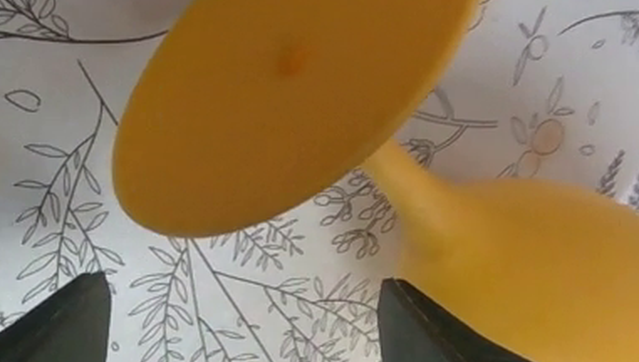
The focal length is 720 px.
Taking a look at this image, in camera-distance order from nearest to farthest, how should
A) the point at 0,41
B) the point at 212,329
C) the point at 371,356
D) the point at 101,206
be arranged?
the point at 0,41, the point at 101,206, the point at 212,329, the point at 371,356

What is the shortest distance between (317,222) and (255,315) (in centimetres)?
3.1

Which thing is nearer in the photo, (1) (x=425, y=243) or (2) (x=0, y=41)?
(2) (x=0, y=41)

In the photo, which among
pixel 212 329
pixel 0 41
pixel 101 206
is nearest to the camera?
pixel 0 41

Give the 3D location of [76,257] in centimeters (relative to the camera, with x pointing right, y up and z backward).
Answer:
(-5.6, -1.8, -16.1)

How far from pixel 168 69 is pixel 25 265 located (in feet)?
0.187

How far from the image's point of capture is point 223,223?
0.372 ft

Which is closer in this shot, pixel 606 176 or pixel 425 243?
pixel 425 243

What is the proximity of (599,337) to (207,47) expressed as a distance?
104 millimetres

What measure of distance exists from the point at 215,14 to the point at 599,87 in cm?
13.5

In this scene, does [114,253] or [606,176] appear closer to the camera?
[114,253]

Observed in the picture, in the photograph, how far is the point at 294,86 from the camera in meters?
0.117

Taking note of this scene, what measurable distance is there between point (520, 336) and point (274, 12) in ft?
0.283

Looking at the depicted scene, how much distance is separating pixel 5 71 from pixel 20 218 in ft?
0.108

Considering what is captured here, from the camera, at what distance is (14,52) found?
13.7cm

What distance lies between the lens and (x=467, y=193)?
0.565 ft

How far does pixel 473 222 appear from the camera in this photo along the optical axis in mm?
167

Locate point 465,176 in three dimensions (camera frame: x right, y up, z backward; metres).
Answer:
(0.041, 0.001, -0.212)

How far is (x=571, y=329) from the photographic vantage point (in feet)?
0.524

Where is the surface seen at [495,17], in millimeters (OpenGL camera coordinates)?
(45, 42, -193)

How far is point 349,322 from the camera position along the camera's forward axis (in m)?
0.213

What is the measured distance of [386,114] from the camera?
10.2 centimetres

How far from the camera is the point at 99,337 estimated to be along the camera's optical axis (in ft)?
0.446
